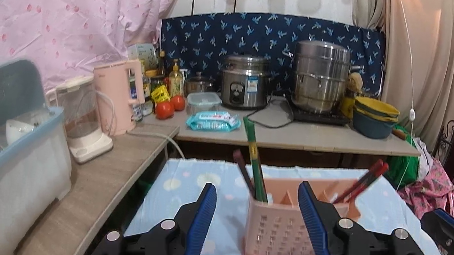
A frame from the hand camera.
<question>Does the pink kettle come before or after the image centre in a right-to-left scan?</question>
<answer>after</answer>
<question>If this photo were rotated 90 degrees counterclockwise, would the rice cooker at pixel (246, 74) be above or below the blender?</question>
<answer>above</answer>
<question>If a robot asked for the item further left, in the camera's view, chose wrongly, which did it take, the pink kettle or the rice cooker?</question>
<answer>the rice cooker</answer>
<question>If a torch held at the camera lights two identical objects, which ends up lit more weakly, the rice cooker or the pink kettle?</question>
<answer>the rice cooker</answer>
